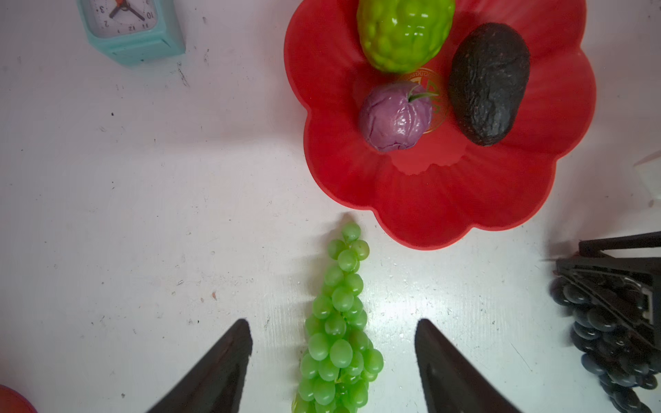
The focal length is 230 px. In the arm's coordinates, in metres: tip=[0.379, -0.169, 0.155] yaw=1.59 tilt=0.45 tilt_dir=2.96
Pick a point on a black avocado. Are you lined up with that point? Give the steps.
Black avocado: pixel (490, 73)
Where the gripper would land: (317, 251)
Gap right in the picture ≈ 0.135 m
Gap up in the picture ≈ 0.143 m
Picture right, in the arm's axes = (cos(yaw), sin(yaw)) = (cos(1.59), sin(1.59)) = (-0.019, 1.000)
Picture up, in the arm's axes = (-sin(yaw), cos(yaw)) = (-1.000, -0.019)
Move = gap right · picture right + gap up · picture up = 0.135 · (-0.019, 1.000) + 0.143 · (-1.000, -0.019) = (-0.146, 0.132) m
Goal = tip + move = (0.379, -0.169) + (-0.146, 0.132) = (0.233, -0.037) m
Distance to move = √((-0.146)² + 0.132²) = 0.197 m
Lined up (within 0.02 m)? 0.197 ≥ 0.02, so no
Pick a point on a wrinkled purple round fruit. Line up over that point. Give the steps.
Wrinkled purple round fruit: pixel (398, 109)
Where the gripper would land: (317, 251)
Gap right in the picture ≈ 0.060 m
Gap up in the picture ≈ 0.115 m
Picture right, in the arm's axes = (cos(yaw), sin(yaw)) = (cos(1.59), sin(1.59)) = (-0.019, 1.000)
Picture up, in the arm's axes = (-sin(yaw), cos(yaw)) = (-1.000, -0.019)
Move = gap right · picture right + gap up · picture up = 0.060 · (-0.019, 1.000) + 0.115 · (-1.000, -0.019) = (-0.116, 0.058) m
Goal = tip + move = (0.379, -0.169) + (-0.116, 0.058) = (0.263, -0.111) m
Distance to move = √((-0.116)² + 0.058²) = 0.130 m
Lined up before moving (within 0.02 m)? 0.130 ≥ 0.02, so no
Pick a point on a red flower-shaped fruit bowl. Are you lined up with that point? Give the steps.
Red flower-shaped fruit bowl: pixel (439, 188)
Where the gripper would land: (317, 251)
Gap right in the picture ≈ 0.119 m
Gap up in the picture ≈ 0.060 m
Picture right, in the arm's axes = (cos(yaw), sin(yaw)) = (cos(1.59), sin(1.59)) = (-0.019, 1.000)
Picture up, in the arm's axes = (-sin(yaw), cos(yaw)) = (-1.000, -0.019)
Move = gap right · picture right + gap up · picture up = 0.119 · (-0.019, 1.000) + 0.060 · (-1.000, -0.019) = (-0.062, 0.118) m
Goal = tip + move = (0.379, -0.169) + (-0.062, 0.118) = (0.317, -0.051) m
Distance to move = √((-0.062)² + 0.118²) = 0.133 m
Lined up (within 0.02 m)? 0.133 ≥ 0.02, so no
